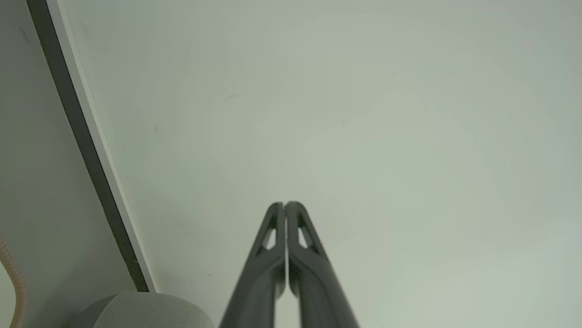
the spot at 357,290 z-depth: 0.889 m
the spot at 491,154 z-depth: 0.684 m
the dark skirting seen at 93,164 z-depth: 0.679 m
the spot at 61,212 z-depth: 0.605 m
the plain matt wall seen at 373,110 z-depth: 0.638 m
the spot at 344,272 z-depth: 0.853 m
